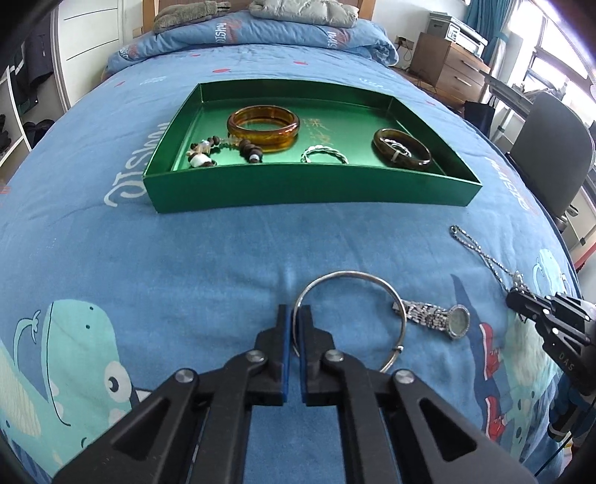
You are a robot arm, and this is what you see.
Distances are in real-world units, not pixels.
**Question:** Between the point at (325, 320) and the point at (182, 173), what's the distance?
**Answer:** 12.2 centimeters

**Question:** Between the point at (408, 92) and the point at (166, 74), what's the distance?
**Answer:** 67.4 centimeters

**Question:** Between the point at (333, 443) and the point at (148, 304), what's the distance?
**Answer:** 13.2 centimeters

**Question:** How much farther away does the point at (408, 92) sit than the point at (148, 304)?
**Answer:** 37.3 centimeters

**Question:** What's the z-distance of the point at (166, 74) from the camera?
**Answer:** 39.0 centimeters

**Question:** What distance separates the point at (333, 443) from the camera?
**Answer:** 8.9 centimeters

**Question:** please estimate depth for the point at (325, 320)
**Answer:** 12.4 centimeters

